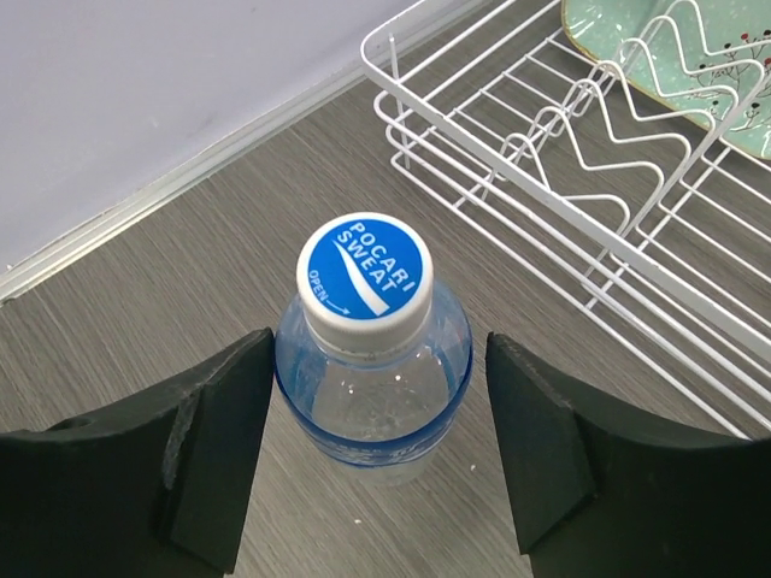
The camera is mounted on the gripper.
[INFO] fingertips → the white cap at (x=365, y=267): 5.6 cm
[INFO] gap fingertips the bottle at (x=374, y=336): 5.3 cm
